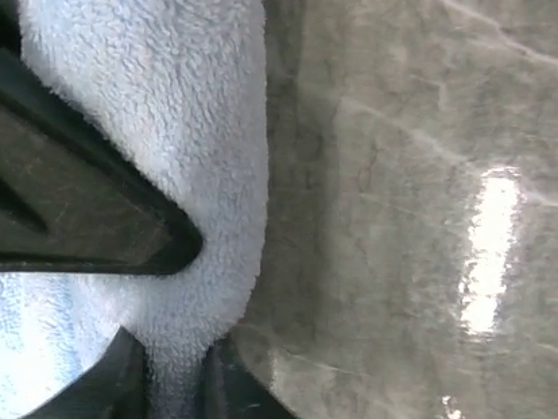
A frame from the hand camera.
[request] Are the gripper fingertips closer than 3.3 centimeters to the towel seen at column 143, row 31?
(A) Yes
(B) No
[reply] B
